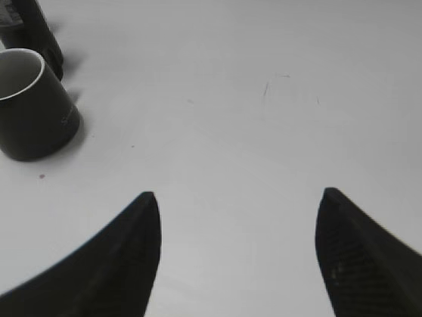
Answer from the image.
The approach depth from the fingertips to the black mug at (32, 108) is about 25 cm.
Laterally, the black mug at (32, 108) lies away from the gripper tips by 20 cm to the left.
